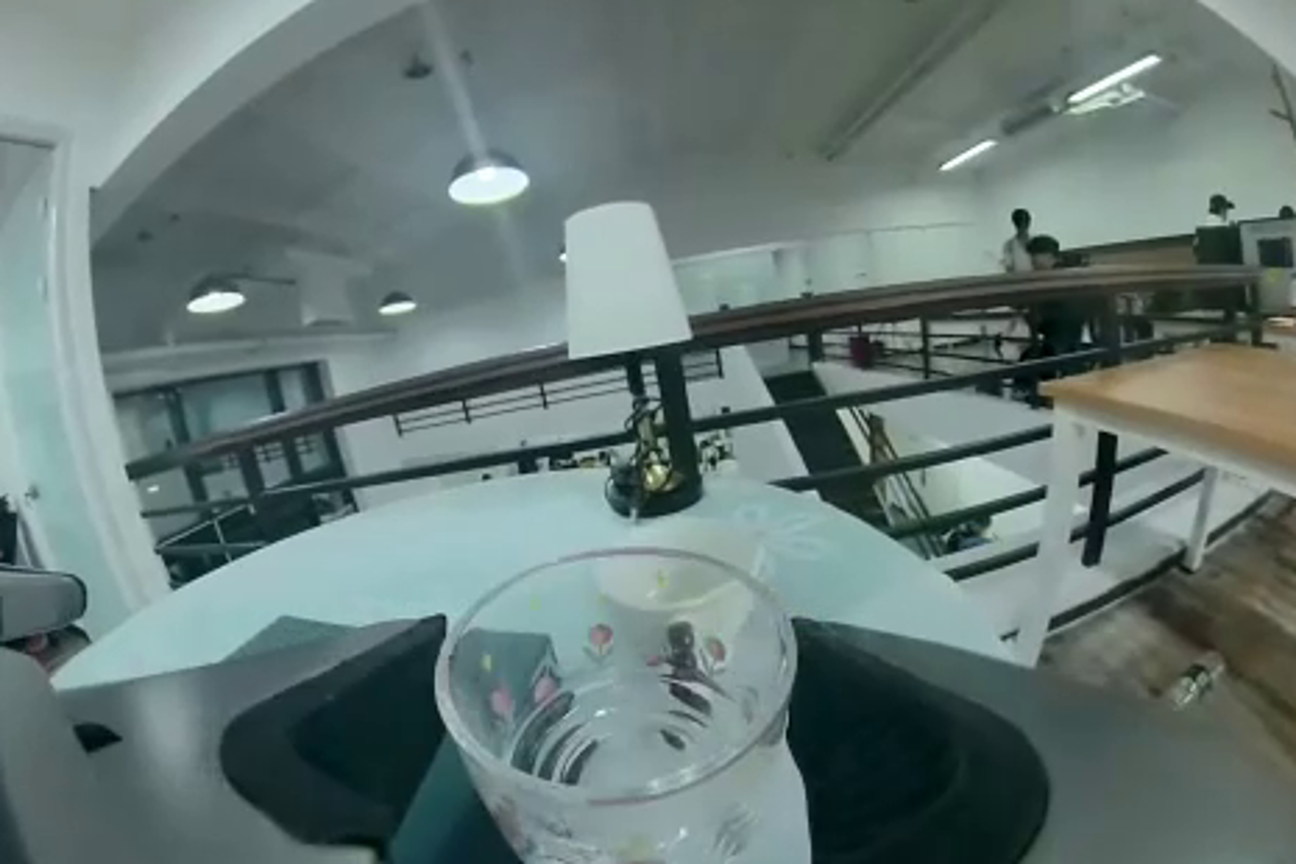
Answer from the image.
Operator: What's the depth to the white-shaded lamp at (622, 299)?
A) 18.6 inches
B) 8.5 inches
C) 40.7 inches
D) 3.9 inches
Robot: A
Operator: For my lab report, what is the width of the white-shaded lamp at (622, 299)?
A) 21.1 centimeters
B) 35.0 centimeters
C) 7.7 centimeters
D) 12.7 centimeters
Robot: D
